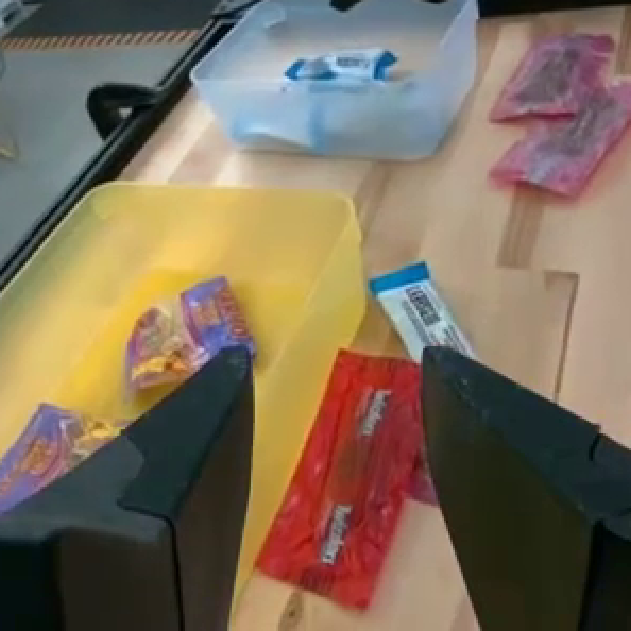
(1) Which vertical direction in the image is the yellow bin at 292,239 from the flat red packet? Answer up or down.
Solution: up
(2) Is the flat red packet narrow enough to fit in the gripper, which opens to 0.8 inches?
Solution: No
